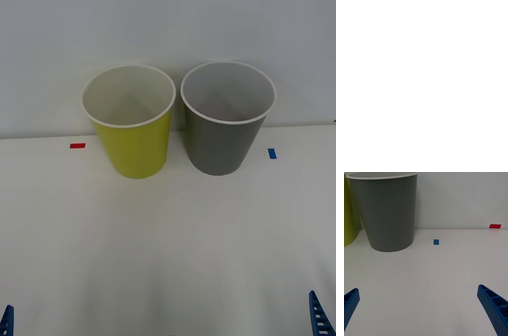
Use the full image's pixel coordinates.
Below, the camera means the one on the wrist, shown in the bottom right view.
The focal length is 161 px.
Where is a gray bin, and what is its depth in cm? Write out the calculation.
Position in the image: (389, 212)
Edges: (358, 210), (415, 210)
Apparent span = 415 − 358 = 57 px
Actual span ≈ 17.0 cm
Distance = focal length × actual span ÷ apparent span = 161 × 17.0 ÷ 57 = 48.0 cm
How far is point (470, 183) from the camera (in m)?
0.56
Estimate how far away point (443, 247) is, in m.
0.53
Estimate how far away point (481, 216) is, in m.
0.62
